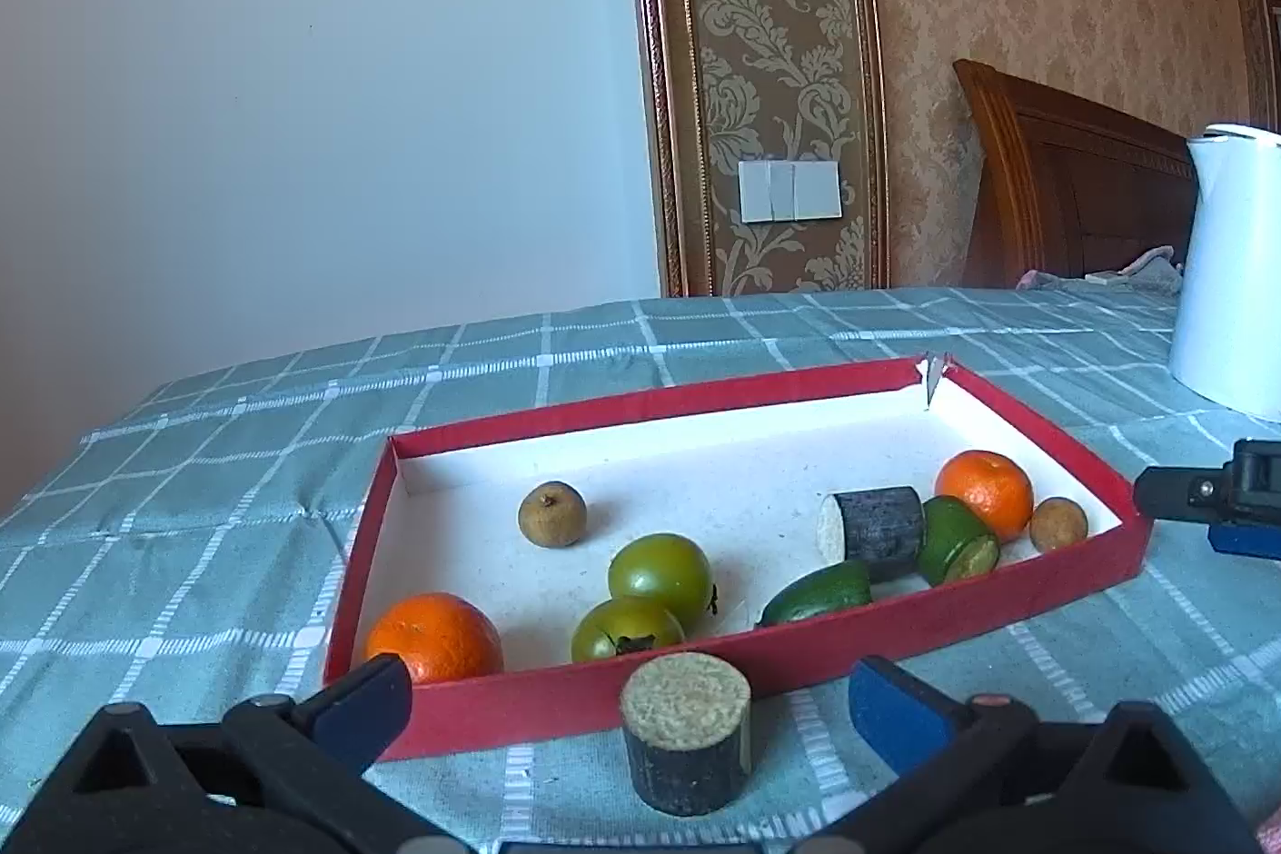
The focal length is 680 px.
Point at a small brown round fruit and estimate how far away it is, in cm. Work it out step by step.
Position in the image: (553, 512)
Edges: (518, 514), (586, 514)
Span in the image = 586 - 518 = 68 px
Physical span ≈ 2.8 cm
Distance = focal length × physical span / span in the image = 680 × 2.8 / 68 = 28.0 cm
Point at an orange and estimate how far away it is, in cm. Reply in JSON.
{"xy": [982, 480], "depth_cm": 25.6}
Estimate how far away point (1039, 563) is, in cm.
20.6
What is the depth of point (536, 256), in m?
0.871
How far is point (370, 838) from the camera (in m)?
0.062
